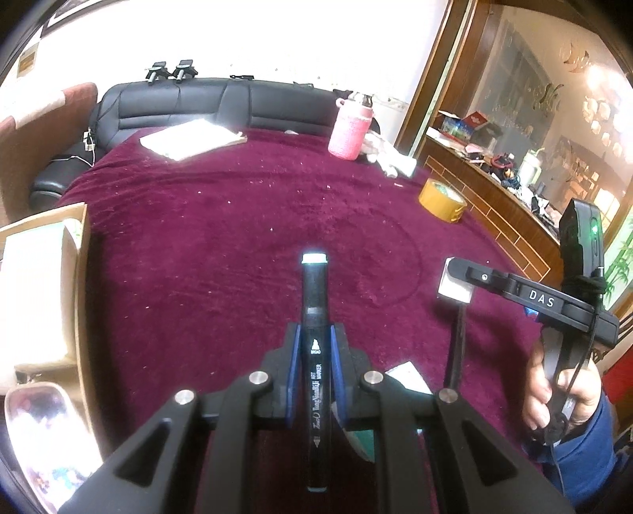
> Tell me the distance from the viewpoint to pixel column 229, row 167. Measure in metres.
0.374
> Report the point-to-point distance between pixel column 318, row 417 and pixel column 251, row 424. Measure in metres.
0.046
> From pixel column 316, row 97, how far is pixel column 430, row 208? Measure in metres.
1.230
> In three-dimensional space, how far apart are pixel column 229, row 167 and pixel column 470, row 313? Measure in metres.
0.435
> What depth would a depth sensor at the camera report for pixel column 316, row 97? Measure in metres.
1.249
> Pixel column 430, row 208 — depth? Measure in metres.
0.471
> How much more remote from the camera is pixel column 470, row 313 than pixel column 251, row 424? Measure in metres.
0.218
